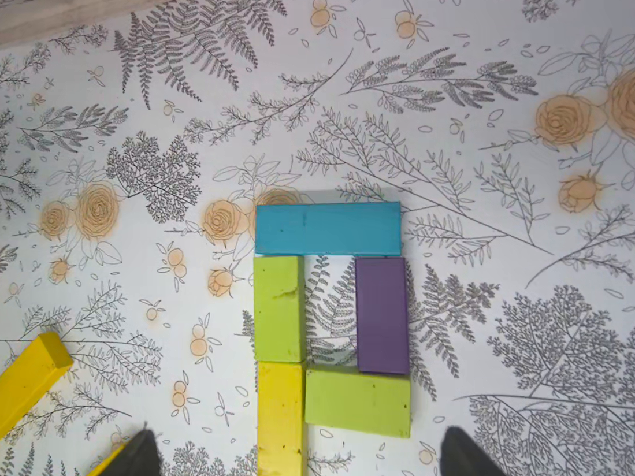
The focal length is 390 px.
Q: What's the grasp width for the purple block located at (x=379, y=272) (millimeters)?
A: 28
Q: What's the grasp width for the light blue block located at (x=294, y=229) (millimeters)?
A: 28
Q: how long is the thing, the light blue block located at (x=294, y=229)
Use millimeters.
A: 88
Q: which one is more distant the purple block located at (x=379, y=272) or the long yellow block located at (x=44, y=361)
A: long yellow block
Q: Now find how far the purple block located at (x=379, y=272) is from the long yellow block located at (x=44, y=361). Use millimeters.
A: 248
